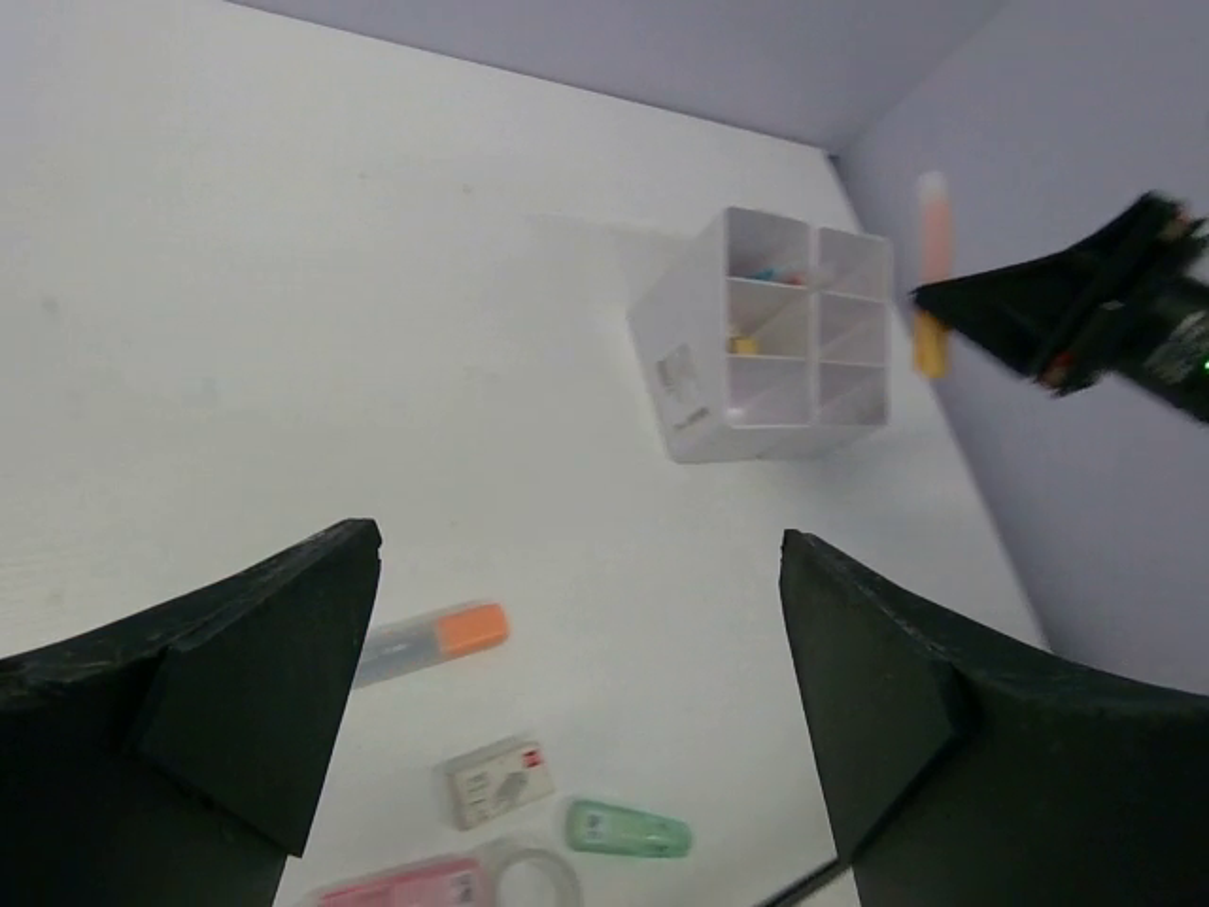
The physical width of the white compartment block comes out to 22.1 cm.
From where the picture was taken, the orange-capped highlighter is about 41.9 cm away.
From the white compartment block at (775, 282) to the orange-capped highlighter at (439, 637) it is 37.2 cm.
